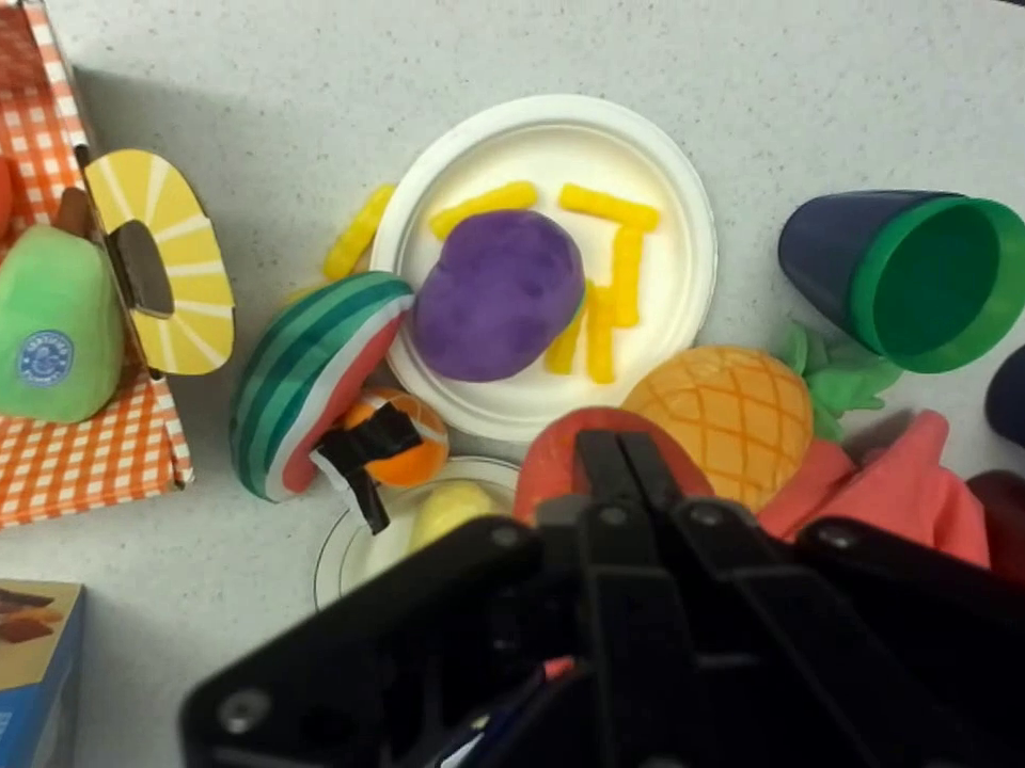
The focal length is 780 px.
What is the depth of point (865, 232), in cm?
34.1
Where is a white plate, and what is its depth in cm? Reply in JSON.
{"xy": [557, 110], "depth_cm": 35.2}
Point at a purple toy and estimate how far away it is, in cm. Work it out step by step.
Position in the image: (498, 294)
Endpoints: (457, 379), (542, 216)
Size in the image = √((542 - 457)² + (379 - 216)²) = 184 px
Physical size ≈ 8.1 cm
Depth = focal length × physical size / size in the image = 780 × 8.1 / 184 = 34.3 cm
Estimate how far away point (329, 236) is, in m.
0.375
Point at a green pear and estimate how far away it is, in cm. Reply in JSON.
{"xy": [38, 321], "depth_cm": 30.3}
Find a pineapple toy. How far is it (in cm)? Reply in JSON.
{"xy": [728, 419], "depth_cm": 35.7}
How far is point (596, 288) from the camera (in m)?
0.399
